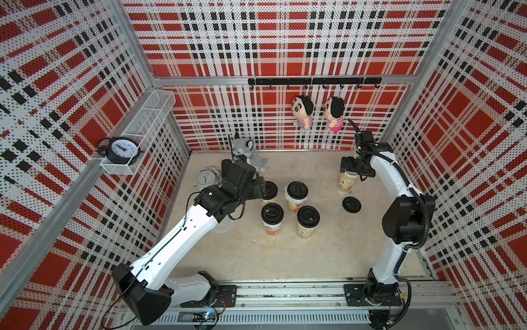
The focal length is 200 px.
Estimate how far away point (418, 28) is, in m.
0.778
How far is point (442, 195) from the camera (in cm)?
80.5
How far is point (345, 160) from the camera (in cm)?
86.2
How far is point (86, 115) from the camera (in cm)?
60.8
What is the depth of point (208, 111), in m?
1.064
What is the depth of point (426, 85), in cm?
88.9
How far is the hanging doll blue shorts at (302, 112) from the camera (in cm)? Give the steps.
Opposite edges: (302, 95), (302, 130)
Real size ~ 16.7 cm
Apparent size = 130 - 95 = 35 px
Distance = focal length * real size / apparent size = 200 * 16.7 / 35 = 95.4 cm
